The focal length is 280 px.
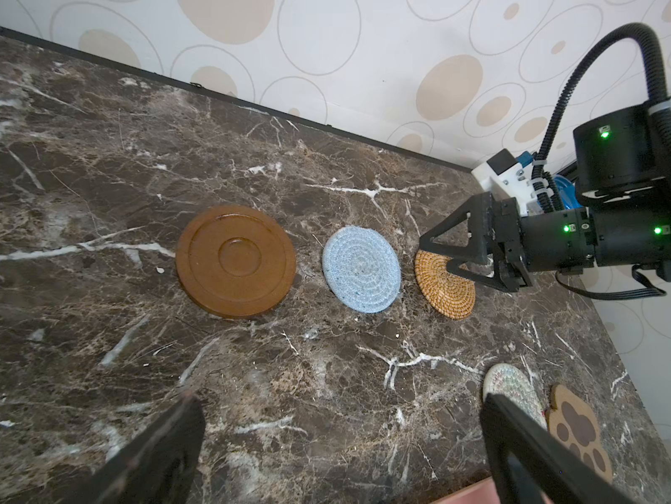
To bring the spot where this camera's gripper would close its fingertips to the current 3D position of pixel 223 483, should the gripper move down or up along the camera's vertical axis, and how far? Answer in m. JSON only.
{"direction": "down", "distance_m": 0.106}

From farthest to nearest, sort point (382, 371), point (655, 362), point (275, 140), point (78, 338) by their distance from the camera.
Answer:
point (655, 362), point (275, 140), point (382, 371), point (78, 338)

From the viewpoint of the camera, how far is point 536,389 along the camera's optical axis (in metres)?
0.39

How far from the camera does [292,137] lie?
15.26 inches

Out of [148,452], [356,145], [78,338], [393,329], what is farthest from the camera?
[356,145]

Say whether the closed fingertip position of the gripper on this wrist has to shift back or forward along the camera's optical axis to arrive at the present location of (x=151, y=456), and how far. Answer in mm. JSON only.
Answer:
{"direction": "back", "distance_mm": 25}

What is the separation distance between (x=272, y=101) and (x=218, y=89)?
0.07 m

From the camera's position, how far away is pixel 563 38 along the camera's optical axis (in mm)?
401

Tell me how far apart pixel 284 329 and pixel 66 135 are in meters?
0.26

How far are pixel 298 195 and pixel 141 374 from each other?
0.23 m

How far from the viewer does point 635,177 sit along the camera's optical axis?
230 millimetres

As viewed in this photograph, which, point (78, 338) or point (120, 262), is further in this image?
point (120, 262)

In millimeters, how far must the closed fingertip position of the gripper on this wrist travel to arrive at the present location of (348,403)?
192

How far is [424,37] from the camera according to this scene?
0.38 m

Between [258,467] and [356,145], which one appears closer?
[258,467]

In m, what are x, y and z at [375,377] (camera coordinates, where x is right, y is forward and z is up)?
(0.042, 0.292, -0.121)

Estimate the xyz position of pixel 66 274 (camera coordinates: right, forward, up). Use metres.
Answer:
(-0.206, 0.221, -0.016)

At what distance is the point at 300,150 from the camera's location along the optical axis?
384 mm

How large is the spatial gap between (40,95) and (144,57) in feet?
0.40

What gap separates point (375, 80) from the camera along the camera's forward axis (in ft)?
1.37

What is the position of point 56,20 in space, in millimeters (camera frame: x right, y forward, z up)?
(-294, 304, 229)

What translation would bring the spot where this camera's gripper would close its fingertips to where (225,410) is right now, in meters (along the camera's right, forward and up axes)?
(-0.089, 0.130, -0.066)

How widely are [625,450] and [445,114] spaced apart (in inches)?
22.31

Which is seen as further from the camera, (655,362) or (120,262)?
(655,362)

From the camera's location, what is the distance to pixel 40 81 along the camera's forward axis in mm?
274

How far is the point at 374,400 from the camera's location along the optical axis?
0.918 ft

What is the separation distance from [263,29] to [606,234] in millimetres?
415
